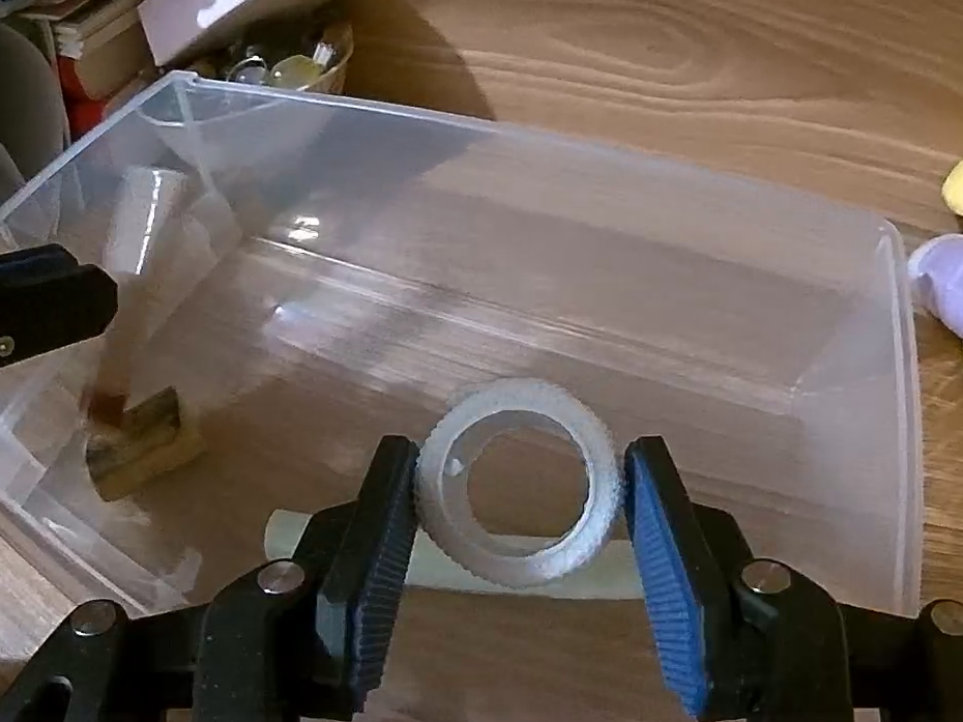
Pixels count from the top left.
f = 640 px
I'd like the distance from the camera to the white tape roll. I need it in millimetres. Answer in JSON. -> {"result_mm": 114}
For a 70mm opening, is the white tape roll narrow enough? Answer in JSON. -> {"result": true}
